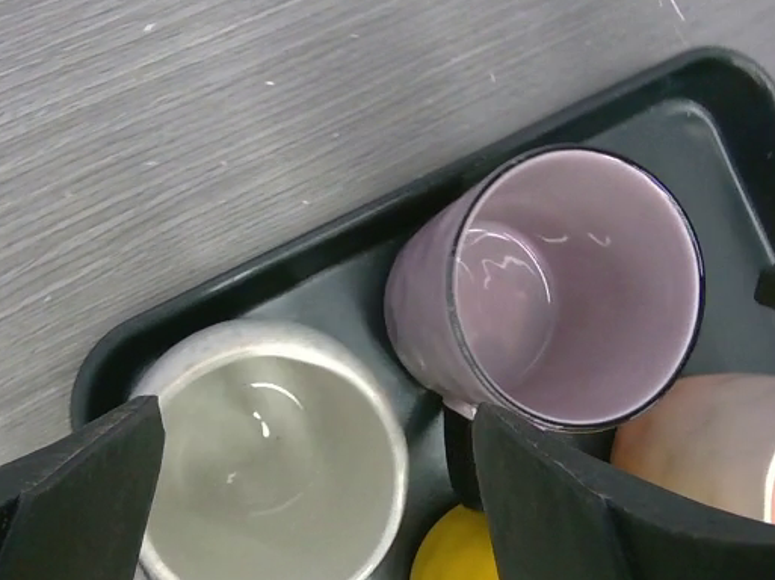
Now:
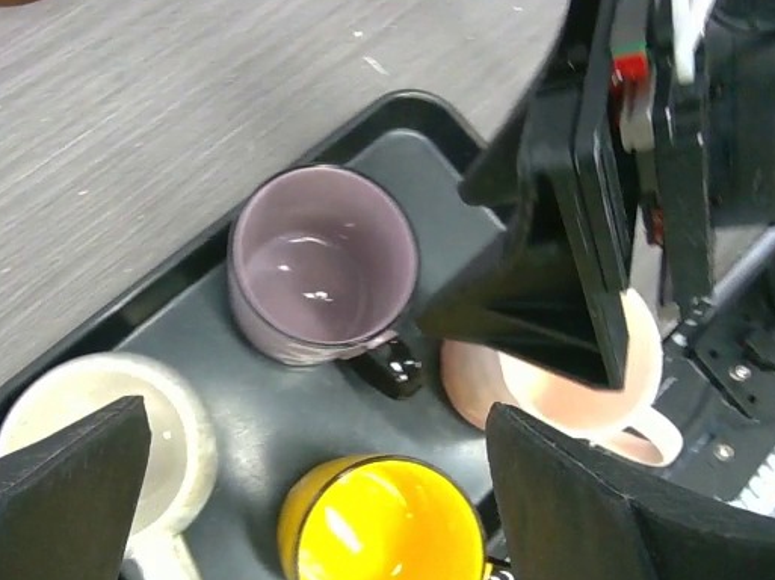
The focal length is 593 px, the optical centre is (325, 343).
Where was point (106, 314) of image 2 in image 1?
[274, 259]
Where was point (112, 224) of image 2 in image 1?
[298, 135]
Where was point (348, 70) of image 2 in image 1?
[637, 1]
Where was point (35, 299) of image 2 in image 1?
[180, 212]
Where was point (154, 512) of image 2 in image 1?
[329, 573]
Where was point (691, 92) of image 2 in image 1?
out of view
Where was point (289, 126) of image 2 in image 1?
[547, 60]
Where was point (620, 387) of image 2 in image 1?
out of view
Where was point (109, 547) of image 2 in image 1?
on the gripper
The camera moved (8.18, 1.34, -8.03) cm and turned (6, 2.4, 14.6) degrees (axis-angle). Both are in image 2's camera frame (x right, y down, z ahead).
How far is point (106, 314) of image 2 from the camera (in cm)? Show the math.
In image 1: (274, 259)
Lens distortion: small
Corrected for the turn = (274, 259) rotated by (-6, -2.4, -14.6) degrees = (238, 339)
Parallax in x = 238 - 106 = 132 px
Pixels from centre = 238 - 325 = -87 px
Depth = (focal length · move right - pixels from centre · move ahead) / parallax = (593 · 8.18 - (-87) · (-8.03)) / 132 = (4850.74 - 698.61) / 132 = 4152.13 / 132 = 31.5 cm
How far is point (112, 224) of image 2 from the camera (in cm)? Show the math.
In image 1: (298, 135)
Lens distortion: small
Corrected for the turn = (298, 135) rotated by (-6, -2.4, -14.6) degrees = (232, 217)
Parallax in x = 232 - 112 = 120 px
Pixels from centre = 232 - 325 = -93 px
Depth = (focal length · move right - pixels from centre · move ahead) / parallax = (593 · 8.18 - (-93) · (-8.03)) / 120 = (4850.74 - 746.79) / 120 = 4103.95 / 120 = 34.2 cm
